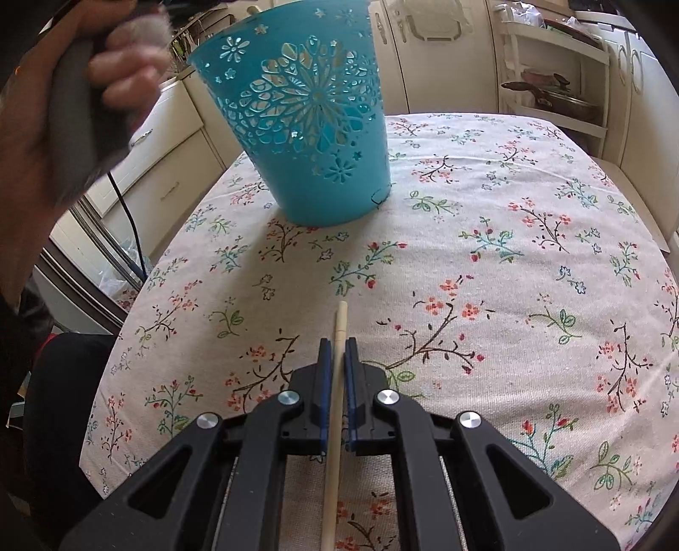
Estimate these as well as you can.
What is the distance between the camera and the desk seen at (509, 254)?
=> 5.4 inches
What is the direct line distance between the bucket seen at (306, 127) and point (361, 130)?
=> 1.4 inches
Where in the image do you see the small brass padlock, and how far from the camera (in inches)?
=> This photo doesn't show any small brass padlock.
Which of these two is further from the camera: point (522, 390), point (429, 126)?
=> point (429, 126)
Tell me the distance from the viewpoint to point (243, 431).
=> 2.6 inches
